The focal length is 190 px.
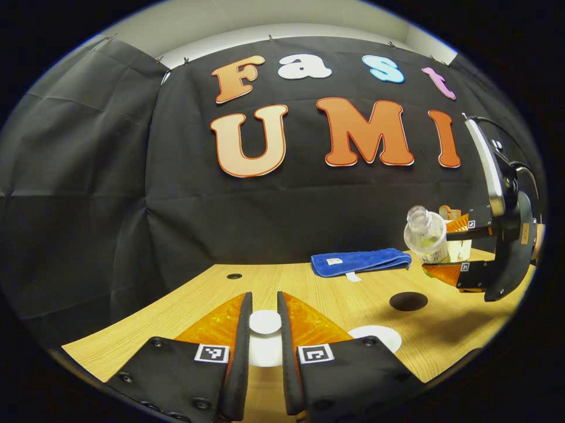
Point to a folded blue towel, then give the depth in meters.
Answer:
(359, 262), 0.593 meters

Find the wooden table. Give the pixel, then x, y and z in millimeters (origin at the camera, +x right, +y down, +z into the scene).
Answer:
[309, 287], at (84, 251, 504)

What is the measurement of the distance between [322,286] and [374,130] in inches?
25.36

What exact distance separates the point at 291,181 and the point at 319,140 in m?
0.20

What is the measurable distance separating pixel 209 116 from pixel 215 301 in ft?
2.54

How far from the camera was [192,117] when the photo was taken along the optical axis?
65.3cm

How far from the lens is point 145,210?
2.058 ft

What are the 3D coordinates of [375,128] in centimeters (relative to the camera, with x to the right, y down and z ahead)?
(36.4, -35.7, 59.0)

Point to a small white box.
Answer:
(455, 249)

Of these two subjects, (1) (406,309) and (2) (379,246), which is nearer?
(1) (406,309)

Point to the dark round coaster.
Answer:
(408, 301)

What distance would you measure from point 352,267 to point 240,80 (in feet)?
3.17

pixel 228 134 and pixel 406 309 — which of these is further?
pixel 228 134

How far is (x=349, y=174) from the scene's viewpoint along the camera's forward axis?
64.5 centimetres

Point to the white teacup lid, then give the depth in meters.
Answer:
[265, 346], 0.080 meters

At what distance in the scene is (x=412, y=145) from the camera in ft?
1.88

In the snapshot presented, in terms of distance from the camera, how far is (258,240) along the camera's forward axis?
0.71 metres

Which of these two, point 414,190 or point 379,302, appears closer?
point 379,302

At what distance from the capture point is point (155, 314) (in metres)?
0.30

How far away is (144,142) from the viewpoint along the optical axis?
1.969 ft

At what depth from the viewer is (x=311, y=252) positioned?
70.8 centimetres

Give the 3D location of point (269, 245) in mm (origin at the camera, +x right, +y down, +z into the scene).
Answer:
(-50, 151, 713)
